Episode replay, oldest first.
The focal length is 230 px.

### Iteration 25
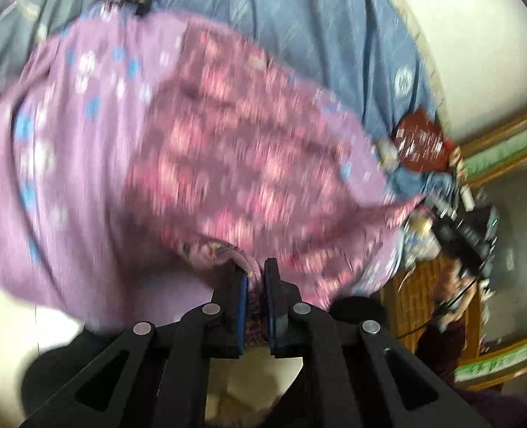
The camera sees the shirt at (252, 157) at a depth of 300 millimeters.
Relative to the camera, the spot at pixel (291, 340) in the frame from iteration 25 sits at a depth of 67 millimeters.

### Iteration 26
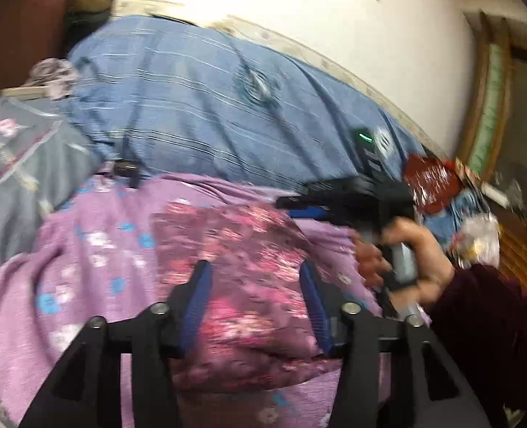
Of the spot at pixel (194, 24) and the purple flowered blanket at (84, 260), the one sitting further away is the spot at pixel (194, 24).

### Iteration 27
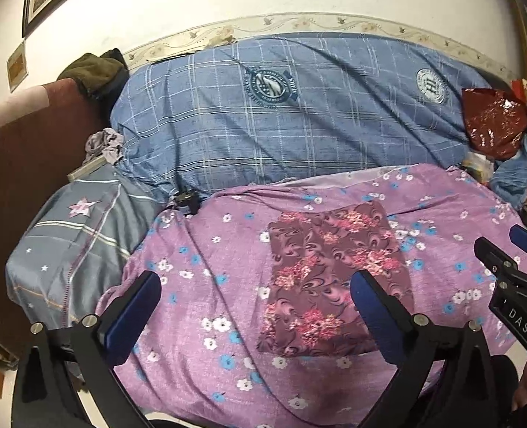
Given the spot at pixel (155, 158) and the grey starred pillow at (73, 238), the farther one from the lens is the spot at pixel (155, 158).
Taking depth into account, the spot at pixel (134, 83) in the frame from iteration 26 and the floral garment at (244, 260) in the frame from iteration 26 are 485 millimeters apart.
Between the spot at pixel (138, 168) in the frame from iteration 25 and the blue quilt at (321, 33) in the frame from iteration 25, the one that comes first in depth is the spot at pixel (138, 168) in the frame from iteration 25.
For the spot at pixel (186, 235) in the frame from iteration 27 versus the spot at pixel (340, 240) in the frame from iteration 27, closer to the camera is the spot at pixel (340, 240) in the frame from iteration 27.
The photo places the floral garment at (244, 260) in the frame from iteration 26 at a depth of 254 millimeters.
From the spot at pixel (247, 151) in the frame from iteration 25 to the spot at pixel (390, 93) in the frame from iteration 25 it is 680 millimeters.
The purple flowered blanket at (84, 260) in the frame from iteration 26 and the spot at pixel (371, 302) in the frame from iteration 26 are 396 millimeters apart.
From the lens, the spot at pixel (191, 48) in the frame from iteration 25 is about 299 millimeters away.
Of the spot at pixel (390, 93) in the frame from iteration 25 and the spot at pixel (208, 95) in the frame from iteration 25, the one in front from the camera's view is the spot at pixel (208, 95) in the frame from iteration 25.
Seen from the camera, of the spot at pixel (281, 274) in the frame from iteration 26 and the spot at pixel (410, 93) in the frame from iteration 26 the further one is the spot at pixel (410, 93) in the frame from iteration 26.
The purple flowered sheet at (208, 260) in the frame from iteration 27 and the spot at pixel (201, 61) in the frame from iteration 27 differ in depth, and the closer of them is the purple flowered sheet at (208, 260) in the frame from iteration 27.
